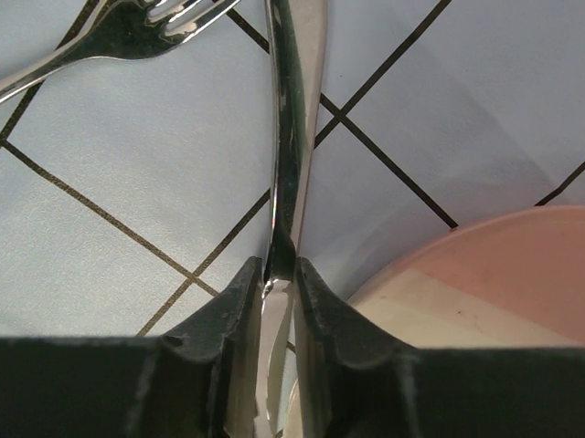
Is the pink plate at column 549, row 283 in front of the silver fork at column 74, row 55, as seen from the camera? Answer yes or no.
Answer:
No.
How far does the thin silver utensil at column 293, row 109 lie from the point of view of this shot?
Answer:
5.2 inches or so.
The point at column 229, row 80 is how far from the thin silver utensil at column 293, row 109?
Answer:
About 0.9 inches.
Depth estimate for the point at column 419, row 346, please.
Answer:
Roughly 6.6 inches.
